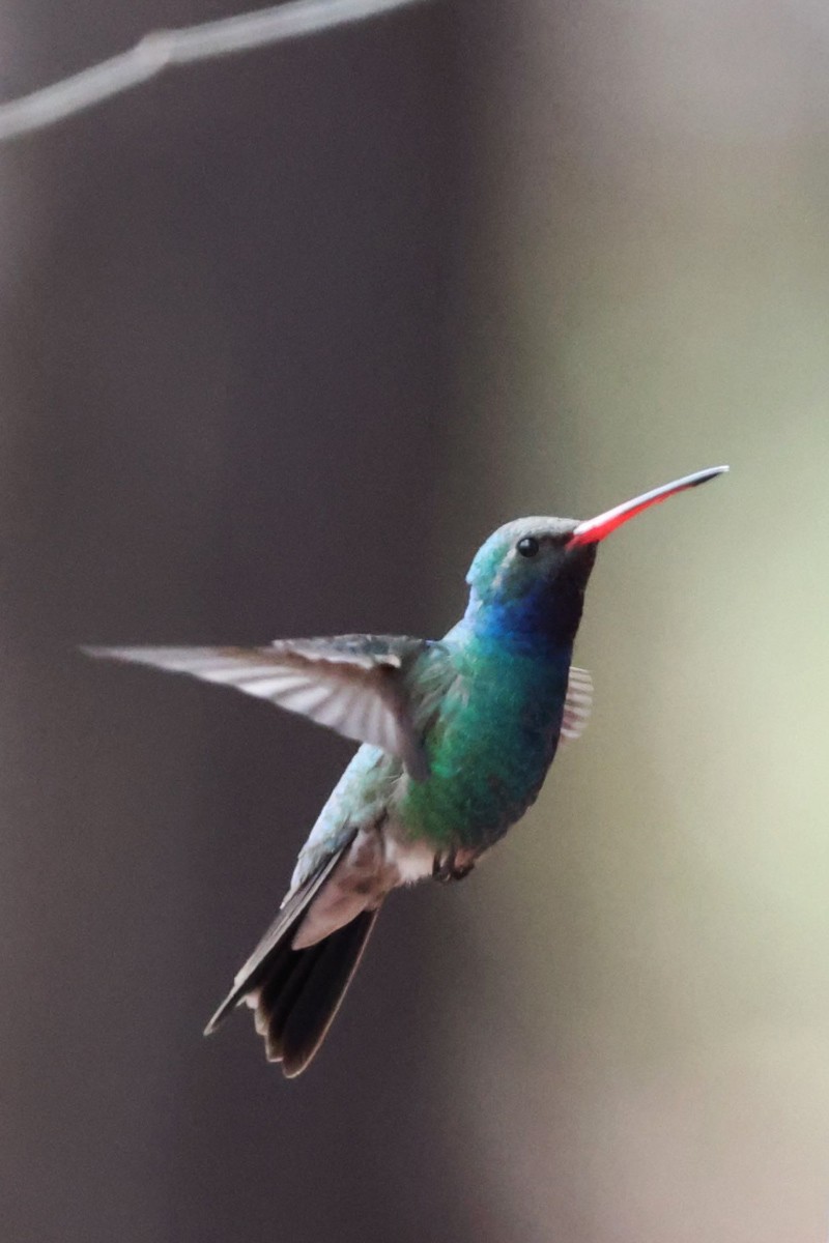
Estimate, in the real 3D scene, the distance from point (x=352, y=704) to the hummingbird at (x=411, y=754). Use millimetres.
14mm
what depth is the hummingbird at (x=411, y=754) at
A: 204mm
B: 398mm
A
Next: point (x=352, y=704) or point (x=740, y=186), which is closer to the camera?
A: point (x=740, y=186)
B: point (x=352, y=704)
B
At what distance from the camera does point (x=31, y=73) appear?
A: 1000mm
B: 1982mm
C: 504mm
D: 254mm
D
Has point (x=767, y=791) got more than 100mm of space between it and the camera?
A: No
B: Yes
B
How far is point (x=740, y=186) away from point (x=767, y=791)?
A: 97mm
B: 184mm
A
